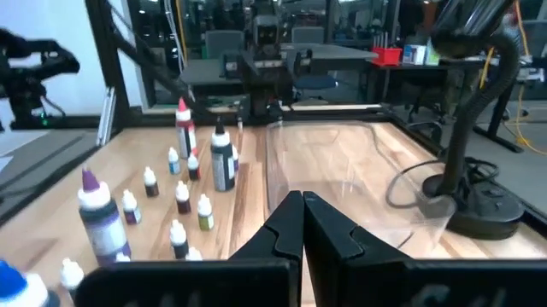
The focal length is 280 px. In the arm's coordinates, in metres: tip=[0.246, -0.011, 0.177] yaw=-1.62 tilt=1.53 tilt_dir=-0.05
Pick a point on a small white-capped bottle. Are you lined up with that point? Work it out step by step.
Small white-capped bottle: at (206, 220)
Going straight down, the gripper lands: below the picture
Offset right in the picture ≈ -0.110 m
Offset up in the picture ≈ 0.212 m
Picture right, in the arm's axes = (cos(yaw), sin(yaw)) = (cos(-1.62), sin(-1.62)) = (-0.049, -0.999)
Picture up, in the arm's axes = (-sin(yaw), cos(yaw)) = (0.999, -0.049)
Move = offset right · picture right + offset up · picture up = -0.110 · (-0.049, -0.999) + 0.212 · (0.999, -0.049) = (0.217, 0.100) m
New position = tip + move = (0.246, -0.011) + (0.217, 0.100) = (0.463, 0.089) m
Length of the move = √(0.217² + 0.100²) = 0.239 m
Lined up (within 0.02 m)? 0.239 ≥ 0.02, so no
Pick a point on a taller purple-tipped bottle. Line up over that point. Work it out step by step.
Taller purple-tipped bottle: at (99, 214)
Going straight down, the gripper lands: below the picture
Offset right in the picture ≈ -0.199 m
Offset up in the picture ≈ 0.145 m
Picture right, in the arm's axes = (cos(yaw), sin(yaw)) = (cos(-1.62), sin(-1.62)) = (-0.049, -0.999)
Picture up, in the arm's axes = (-sin(yaw), cos(yaw)) = (0.999, -0.049)
Move = offset right · picture right + offset up · picture up = -0.199 · (-0.049, -0.999) + 0.145 · (0.999, -0.049) = (0.155, 0.192) m
New position = tip + move = (0.246, -0.011) + (0.155, 0.192) = (0.401, 0.181) m
Length of the move = √(0.155² + 0.192²) = 0.247 m
Lined up before the move (within 0.02 m)? 0.247 ≥ 0.02, so no
